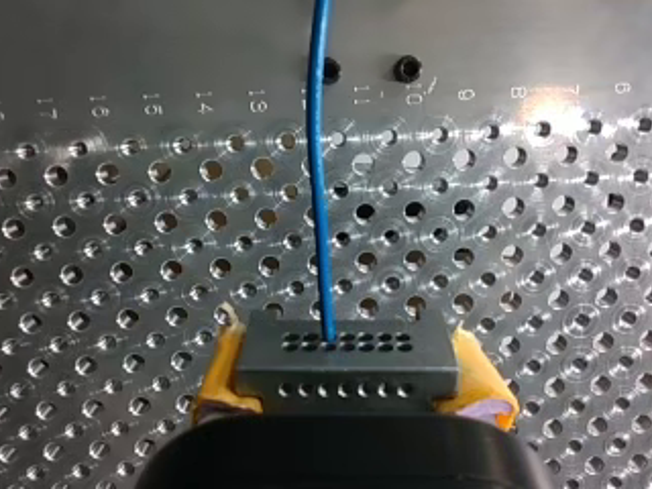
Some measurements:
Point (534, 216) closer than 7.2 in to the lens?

No

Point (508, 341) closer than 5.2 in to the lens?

No

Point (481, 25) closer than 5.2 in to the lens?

No

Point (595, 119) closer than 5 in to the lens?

No

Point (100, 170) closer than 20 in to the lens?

Yes

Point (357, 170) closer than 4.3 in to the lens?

No

